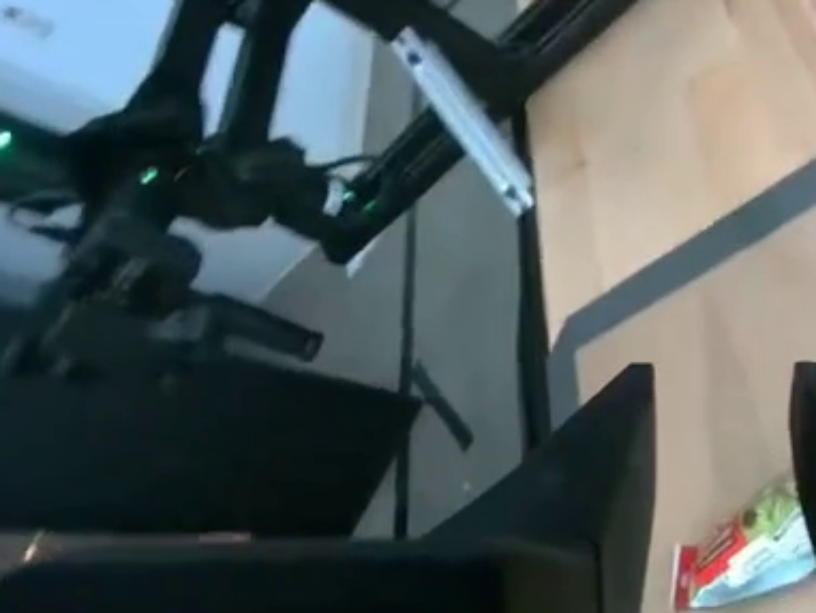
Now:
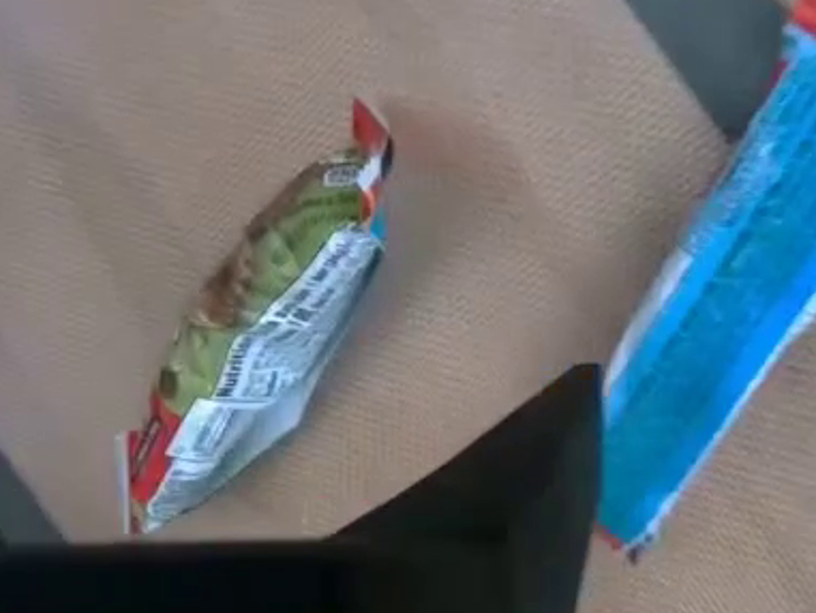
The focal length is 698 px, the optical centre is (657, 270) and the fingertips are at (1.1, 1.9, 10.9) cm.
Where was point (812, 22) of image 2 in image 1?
out of view
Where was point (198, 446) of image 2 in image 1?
[744, 566]
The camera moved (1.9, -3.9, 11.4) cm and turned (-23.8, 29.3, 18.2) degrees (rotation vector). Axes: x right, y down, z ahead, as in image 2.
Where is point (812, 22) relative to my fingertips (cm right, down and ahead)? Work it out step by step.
In image 1: out of view, so can't triangulate
Depth by eye ≈ 13.0 cm
Right of the camera = (x - centre x) · depth / focal length = (812 - 657) · 13.0 / 698 = 2.9 cm
Down from the camera = (y - centre y) · depth / focal length = (22 - 270) · 13.0 / 698 = -4.6 cm
From the fingertips = (right, down, depth) - fingertips = (2.9, -4.6, 13.0) - (1.1, 1.9, 10.9) = (1.8, -6.5, 2.1) cm
Would the fingertips close on that exact spot? no
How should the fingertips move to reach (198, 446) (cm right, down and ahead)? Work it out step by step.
In image 1: (744, 566)
Lens distortion: small
With the camera's turn undone = (744, 566) rotated by (23.8, -29.3, -18.2) degrees = (423, 282)
Shift in x = 423 - 198 = 225 px
Pixels from centre = 423 - 657 = -234 px
Depth = (focal length · move right - pixels from centre · move ahead) / shift = (698 · 1.9 - (-234) · 11.4) / 225 = (1326.2 - (-2667.6)) / 225 = 3993.8 / 225 = 17.8 cm
Right of the camera ≈ -11.9 cm
Down from the camera ≈ 4.6 cm
From the fingertips = (right, down, depth) - fingertips = (-11.9, 4.6, 17.8) - (1.1, 1.9, 10.9) = (-13.0, 2.7, 6.9) cm
Would the fingertips close on that exact spot? no
